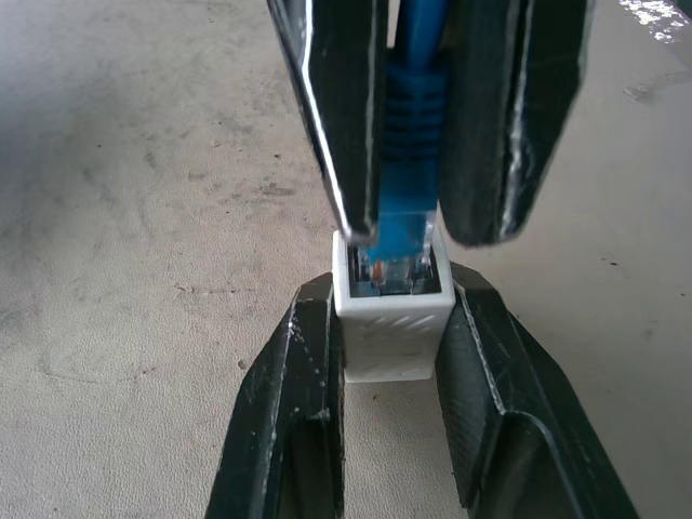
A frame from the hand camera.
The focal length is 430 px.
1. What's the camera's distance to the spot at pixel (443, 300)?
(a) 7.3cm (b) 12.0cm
a
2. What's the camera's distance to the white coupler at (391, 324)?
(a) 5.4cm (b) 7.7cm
b
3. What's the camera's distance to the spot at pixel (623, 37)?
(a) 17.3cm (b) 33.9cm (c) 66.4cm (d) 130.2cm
a
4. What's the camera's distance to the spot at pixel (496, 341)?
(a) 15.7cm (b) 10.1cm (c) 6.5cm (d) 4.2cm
c
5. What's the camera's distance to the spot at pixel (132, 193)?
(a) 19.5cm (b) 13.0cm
b
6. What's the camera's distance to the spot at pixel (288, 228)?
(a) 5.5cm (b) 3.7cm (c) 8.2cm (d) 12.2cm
d
